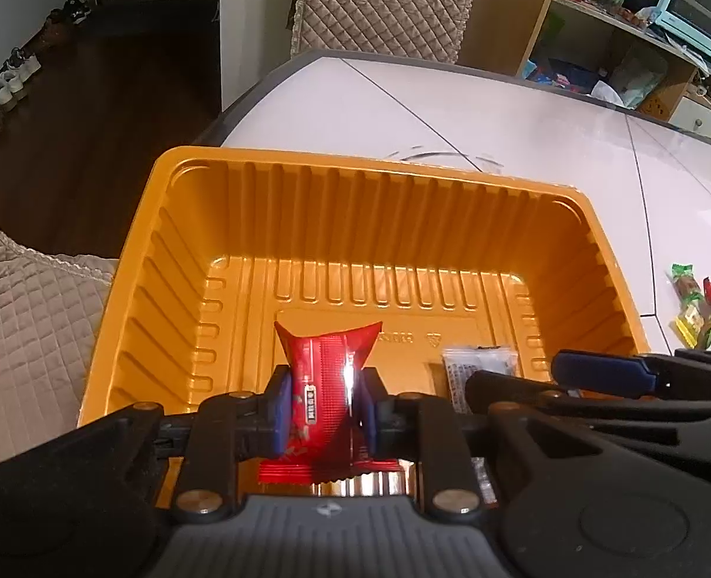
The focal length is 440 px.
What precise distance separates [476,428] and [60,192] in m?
1.508

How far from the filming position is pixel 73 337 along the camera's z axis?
0.536m

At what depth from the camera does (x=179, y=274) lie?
0.728 ft

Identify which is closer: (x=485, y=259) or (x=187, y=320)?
(x=187, y=320)

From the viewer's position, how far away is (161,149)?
4.416 ft

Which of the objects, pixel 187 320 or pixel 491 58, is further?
pixel 491 58

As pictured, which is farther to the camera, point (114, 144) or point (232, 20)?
point (114, 144)

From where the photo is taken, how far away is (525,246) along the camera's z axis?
284 mm

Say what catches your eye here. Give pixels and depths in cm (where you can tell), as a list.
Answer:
- orange ribbed plastic tray [358, 203]: 25.3 cm
- red snack packet [325, 386]: 14.4 cm
- blue toaster oven [704, 12]

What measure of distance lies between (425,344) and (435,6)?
981 millimetres

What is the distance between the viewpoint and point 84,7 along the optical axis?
1894mm

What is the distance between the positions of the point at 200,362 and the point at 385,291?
0.397 ft

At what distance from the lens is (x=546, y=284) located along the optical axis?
280 millimetres

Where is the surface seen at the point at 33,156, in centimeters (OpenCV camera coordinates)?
(-118.9, -48.1, 124.8)

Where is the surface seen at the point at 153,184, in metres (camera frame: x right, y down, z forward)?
(-0.106, -0.055, 0.210)

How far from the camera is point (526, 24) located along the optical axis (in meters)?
0.837

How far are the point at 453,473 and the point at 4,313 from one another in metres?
0.728

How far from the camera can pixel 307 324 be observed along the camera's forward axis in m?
0.254
